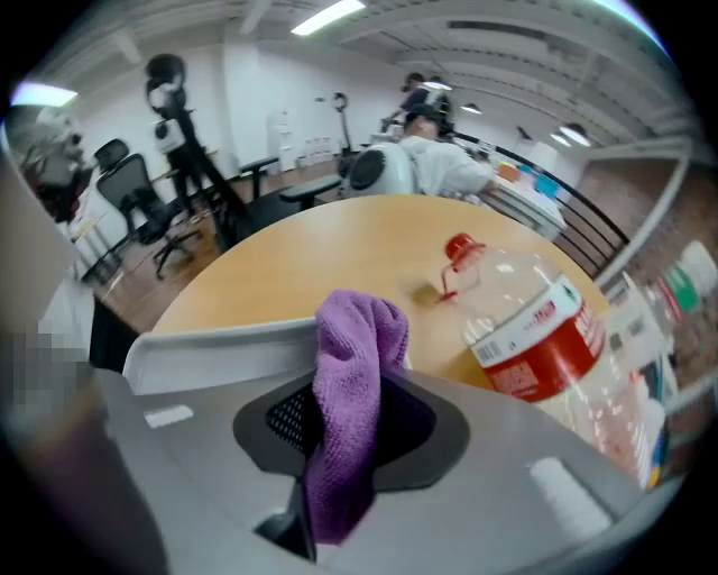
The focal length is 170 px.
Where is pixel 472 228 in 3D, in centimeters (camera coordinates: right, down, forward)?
(22.8, -10.6, 28.7)

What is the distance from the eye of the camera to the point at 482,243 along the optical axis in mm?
259

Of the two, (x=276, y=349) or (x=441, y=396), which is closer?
(x=441, y=396)

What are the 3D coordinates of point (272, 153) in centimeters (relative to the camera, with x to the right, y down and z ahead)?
(-167.9, -254.8, 265.1)

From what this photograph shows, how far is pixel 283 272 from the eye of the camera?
0.647 feet

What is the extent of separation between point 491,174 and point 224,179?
3.221 ft

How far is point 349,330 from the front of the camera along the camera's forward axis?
9.9 cm

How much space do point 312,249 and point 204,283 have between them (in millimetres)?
154

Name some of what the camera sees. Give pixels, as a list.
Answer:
- bottle [539,332]

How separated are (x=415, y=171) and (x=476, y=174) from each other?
262 mm

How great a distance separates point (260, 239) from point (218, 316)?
0.434 feet

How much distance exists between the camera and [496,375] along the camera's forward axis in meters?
0.095

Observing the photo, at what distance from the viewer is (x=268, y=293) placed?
0.177 metres

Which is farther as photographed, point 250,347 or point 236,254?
point 236,254

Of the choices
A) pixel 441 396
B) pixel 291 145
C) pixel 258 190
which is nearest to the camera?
pixel 441 396

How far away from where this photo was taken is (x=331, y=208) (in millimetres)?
302

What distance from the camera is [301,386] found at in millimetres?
74

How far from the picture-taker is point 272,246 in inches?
8.92
